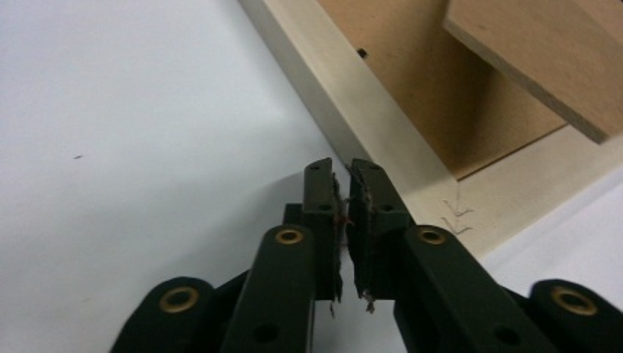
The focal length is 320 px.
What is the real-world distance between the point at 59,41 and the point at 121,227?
0.091m

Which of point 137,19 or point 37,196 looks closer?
point 37,196

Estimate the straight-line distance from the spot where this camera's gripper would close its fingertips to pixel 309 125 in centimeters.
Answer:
2.0

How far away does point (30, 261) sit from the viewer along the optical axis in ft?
0.307

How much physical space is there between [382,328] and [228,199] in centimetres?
6.6

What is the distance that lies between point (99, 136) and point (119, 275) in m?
0.053

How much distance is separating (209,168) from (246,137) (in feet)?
0.062

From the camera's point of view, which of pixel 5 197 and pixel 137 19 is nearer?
pixel 5 197

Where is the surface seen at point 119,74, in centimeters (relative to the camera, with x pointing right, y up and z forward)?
(-7.9, 4.2, 13.0)

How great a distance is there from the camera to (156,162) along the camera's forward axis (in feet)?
0.375

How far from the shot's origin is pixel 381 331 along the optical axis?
0.097 metres

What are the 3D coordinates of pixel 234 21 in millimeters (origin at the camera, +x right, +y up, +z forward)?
(-38, 75, 154)

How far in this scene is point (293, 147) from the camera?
0.126 m

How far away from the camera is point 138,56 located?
0.444ft

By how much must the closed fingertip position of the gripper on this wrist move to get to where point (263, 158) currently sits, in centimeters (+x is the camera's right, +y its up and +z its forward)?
(-2.3, 0.3, 1.4)

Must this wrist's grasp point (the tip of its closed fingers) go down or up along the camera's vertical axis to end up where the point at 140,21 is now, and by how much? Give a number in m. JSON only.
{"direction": "up", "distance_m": 0.067}

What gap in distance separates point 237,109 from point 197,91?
0.018 m

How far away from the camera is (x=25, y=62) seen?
125 millimetres

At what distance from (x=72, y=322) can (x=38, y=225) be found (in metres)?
0.033

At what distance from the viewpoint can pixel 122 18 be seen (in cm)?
14.4

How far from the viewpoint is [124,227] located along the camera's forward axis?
0.102 m

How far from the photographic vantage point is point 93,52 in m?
0.133

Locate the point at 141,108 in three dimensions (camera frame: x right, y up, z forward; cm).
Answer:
(-6.6, 2.7, 12.4)

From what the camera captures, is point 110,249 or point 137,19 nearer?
point 110,249
